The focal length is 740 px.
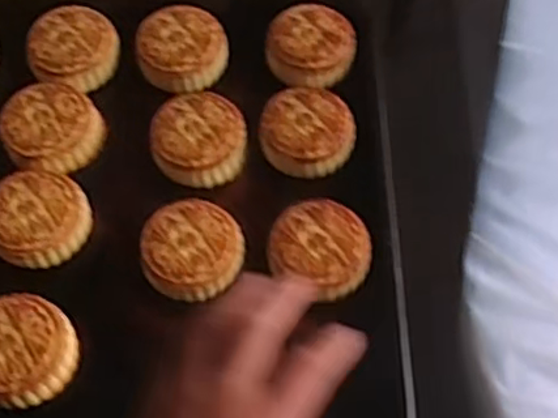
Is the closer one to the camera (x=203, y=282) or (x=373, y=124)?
(x=203, y=282)

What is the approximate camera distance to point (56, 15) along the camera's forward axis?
63.4 centimetres

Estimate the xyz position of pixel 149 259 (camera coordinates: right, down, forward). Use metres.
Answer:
(-0.094, 0.037, 0.543)

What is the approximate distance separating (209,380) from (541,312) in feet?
1.12

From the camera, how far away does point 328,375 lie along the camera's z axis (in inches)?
14.84

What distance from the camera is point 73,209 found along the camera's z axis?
1.841 ft

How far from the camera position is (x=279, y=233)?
0.55m

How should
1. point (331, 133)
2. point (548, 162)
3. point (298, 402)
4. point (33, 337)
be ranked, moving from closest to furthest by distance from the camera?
1. point (298, 402)
2. point (33, 337)
3. point (331, 133)
4. point (548, 162)

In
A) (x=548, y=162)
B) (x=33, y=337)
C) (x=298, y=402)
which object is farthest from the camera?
(x=548, y=162)

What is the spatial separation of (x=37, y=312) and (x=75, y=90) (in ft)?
0.62

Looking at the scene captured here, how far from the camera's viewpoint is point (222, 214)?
560 mm

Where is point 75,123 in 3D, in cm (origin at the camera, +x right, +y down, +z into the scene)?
(-16.2, -6.8, 59.2)

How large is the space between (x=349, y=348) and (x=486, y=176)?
0.33m

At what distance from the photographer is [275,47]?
628 mm

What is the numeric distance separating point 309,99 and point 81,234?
208mm

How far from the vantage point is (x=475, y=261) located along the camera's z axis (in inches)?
24.61

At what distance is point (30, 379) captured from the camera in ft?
1.65

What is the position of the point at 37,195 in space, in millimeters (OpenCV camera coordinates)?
(-181, -10, 561)

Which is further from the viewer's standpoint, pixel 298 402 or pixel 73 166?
pixel 73 166

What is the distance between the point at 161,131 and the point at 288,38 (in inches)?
5.34

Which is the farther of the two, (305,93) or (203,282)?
(305,93)

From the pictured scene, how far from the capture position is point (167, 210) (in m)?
0.56

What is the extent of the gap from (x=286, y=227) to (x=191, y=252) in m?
0.07
